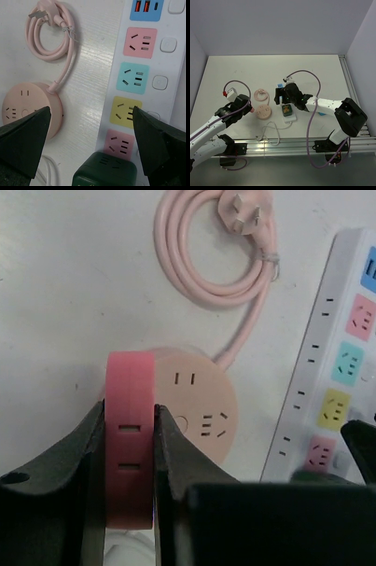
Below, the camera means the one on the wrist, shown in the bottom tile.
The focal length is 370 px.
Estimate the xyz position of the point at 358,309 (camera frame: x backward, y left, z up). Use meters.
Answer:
(-0.325, -0.145, 0.058)

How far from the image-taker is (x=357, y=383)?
0.342 metres

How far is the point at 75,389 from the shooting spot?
0.235m

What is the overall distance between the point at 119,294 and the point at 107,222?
4.6 cm

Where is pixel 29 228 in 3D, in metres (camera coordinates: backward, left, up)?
(-0.202, 0.093, 0.088)

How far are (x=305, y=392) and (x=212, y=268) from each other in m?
0.134

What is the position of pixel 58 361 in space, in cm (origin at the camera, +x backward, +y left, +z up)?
(-22.5, 8.3, 1.1)

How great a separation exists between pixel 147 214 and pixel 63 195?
0.186 ft

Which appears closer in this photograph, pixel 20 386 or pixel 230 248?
pixel 20 386

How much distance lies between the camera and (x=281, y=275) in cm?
31.2

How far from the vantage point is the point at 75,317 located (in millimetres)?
226

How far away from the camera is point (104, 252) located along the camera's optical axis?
229mm

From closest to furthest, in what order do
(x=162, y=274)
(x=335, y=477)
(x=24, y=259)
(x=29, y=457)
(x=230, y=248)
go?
(x=24, y=259), (x=29, y=457), (x=162, y=274), (x=230, y=248), (x=335, y=477)

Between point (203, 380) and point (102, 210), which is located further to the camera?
point (203, 380)

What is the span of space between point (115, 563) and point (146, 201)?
22.4 cm

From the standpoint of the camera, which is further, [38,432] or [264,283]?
[264,283]

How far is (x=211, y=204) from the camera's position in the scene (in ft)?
0.868

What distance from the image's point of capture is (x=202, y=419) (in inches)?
10.21

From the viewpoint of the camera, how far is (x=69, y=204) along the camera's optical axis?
0.212m

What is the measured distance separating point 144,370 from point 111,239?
0.143 metres

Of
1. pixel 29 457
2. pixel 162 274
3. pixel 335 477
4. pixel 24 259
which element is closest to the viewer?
pixel 24 259

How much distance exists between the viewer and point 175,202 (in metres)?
0.245
